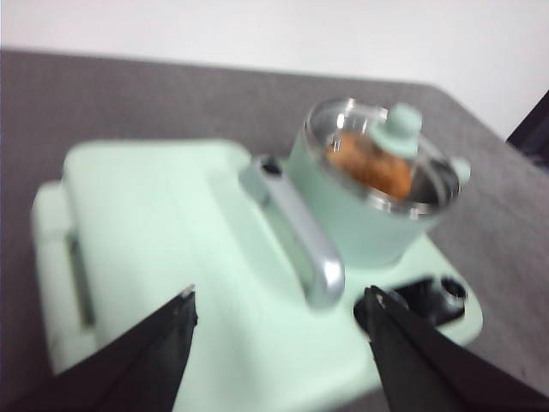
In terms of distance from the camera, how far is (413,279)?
1.264ft

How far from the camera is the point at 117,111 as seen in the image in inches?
20.02

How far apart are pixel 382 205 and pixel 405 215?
0.021m

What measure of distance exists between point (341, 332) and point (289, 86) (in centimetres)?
55.0

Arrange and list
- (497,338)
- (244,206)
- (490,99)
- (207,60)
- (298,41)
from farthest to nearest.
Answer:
(490,99), (298,41), (207,60), (497,338), (244,206)

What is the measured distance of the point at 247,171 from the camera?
1.109 ft

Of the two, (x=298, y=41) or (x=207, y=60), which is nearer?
(x=207, y=60)

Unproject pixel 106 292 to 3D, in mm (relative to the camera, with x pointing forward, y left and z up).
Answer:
(243, 108, -53)

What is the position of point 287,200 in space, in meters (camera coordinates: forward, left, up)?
(0.306, -0.005, 0.005)

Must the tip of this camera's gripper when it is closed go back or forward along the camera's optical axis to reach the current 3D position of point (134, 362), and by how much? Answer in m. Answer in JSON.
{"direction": "back", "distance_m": 0.042}

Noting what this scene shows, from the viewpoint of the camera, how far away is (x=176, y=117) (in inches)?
21.28

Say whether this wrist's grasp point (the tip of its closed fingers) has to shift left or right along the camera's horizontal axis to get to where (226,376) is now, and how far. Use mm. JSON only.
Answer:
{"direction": "left", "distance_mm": 33}

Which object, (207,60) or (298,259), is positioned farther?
(207,60)

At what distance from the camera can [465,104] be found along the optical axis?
117.3cm

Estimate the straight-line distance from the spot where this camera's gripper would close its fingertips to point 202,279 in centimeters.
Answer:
16.0

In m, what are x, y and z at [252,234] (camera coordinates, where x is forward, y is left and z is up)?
(0.317, 0.023, -0.023)

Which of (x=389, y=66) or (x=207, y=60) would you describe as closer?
(x=207, y=60)

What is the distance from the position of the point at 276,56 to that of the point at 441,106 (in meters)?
0.433

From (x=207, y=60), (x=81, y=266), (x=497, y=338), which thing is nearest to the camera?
(x=81, y=266)

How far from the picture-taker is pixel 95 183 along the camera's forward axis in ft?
0.985

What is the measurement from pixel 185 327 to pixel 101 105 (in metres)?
0.476

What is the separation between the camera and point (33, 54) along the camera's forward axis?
0.539 m

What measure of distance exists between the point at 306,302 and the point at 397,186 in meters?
0.153

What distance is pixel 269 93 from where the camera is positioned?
0.683 metres

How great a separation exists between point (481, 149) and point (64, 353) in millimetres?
836

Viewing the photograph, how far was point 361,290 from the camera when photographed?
350 mm

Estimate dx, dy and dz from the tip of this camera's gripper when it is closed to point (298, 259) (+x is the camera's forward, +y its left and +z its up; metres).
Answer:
(0.191, -0.013, -0.013)
